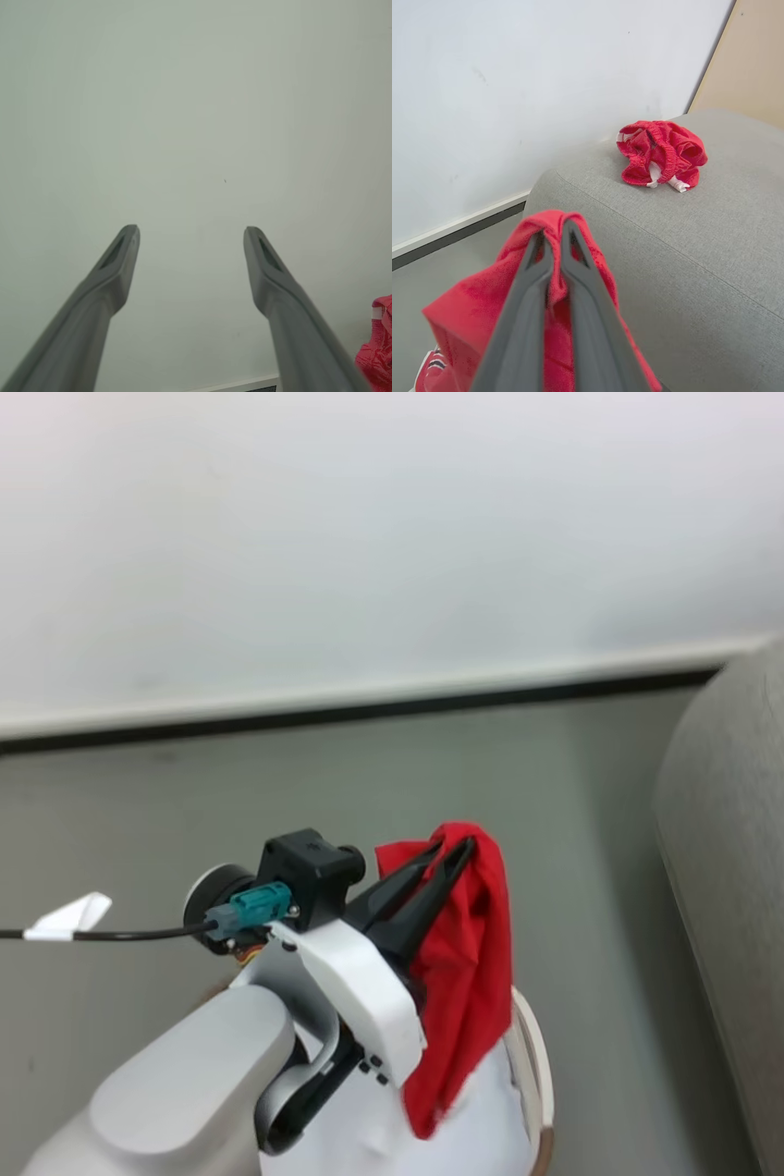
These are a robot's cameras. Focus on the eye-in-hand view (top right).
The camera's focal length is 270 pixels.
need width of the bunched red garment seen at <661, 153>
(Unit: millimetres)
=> 146
